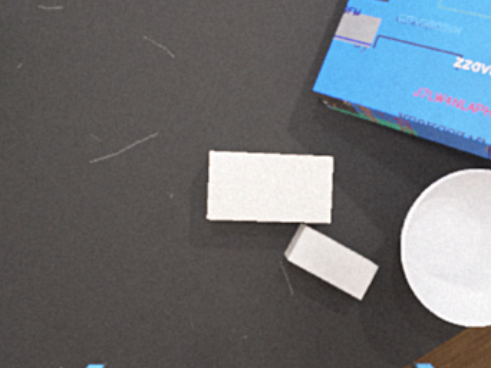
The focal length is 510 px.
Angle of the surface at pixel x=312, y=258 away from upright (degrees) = 90
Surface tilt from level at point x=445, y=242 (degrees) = 0
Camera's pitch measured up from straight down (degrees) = 4
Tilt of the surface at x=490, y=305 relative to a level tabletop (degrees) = 70
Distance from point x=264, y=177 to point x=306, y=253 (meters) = 0.064
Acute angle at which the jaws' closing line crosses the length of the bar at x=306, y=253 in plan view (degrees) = 29
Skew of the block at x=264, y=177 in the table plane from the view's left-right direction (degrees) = 2
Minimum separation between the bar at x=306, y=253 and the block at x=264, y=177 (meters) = 0.004
